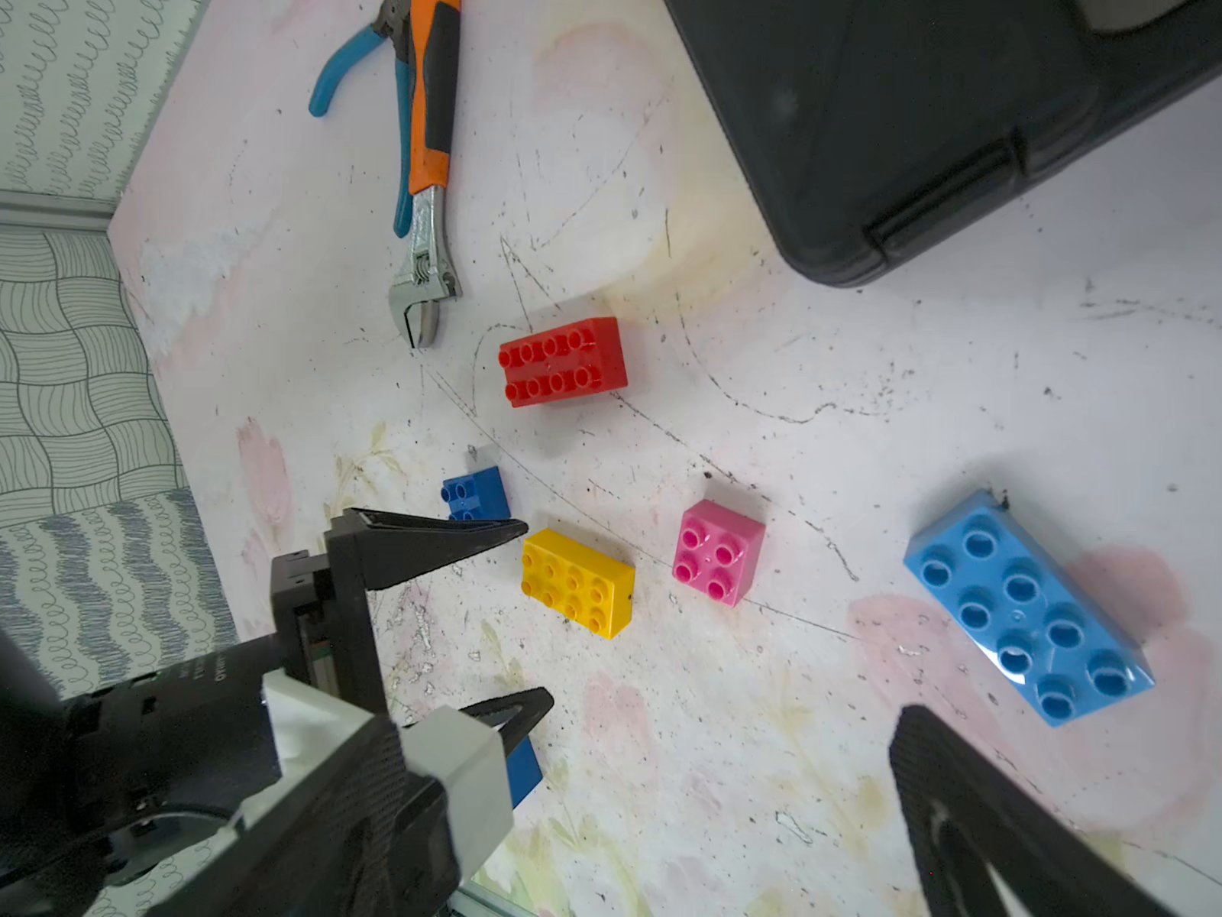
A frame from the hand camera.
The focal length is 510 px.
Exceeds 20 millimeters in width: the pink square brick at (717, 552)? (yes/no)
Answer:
yes
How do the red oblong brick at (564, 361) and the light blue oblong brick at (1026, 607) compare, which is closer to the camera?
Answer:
the light blue oblong brick
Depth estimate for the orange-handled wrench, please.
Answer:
about 266 millimeters
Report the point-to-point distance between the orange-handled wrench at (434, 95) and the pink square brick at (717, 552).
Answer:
about 258 millimeters
